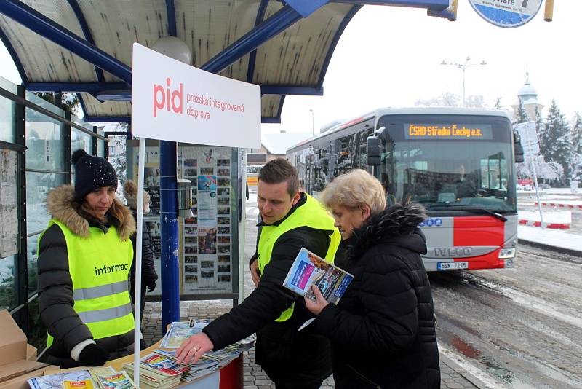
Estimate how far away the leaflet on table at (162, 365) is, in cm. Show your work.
Edge pixels: (142, 358), (184, 371)
True size ≈ 21.7 cm
Size in the image = sqrt((184 - 142)^2 + (371 - 358)^2) = 44 px
Focal length ≈ 470 px
Depth = focal length * true size / size in the image = 470 * 21.7 / 44 = 231.8 cm
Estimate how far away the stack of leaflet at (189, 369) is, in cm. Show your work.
Edge pixels: (156, 353), (218, 361)
True size ≈ 31.5 cm
Size in the image = sqrt((218 - 156)^2 + (361 - 353)^2) = 63 px
Depth = focal length * true size / size in the image = 470 * 31.5 / 63 = 235.0 cm
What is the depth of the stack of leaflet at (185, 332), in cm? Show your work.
Edge pixels: (163, 350), (207, 319)
True size ≈ 31.1 cm
Size in the image = sqrt((207 - 163)^2 + (350 - 319)^2) = 54 px
Depth = focal length * true size / size in the image = 470 * 31.1 / 54 = 270.7 cm
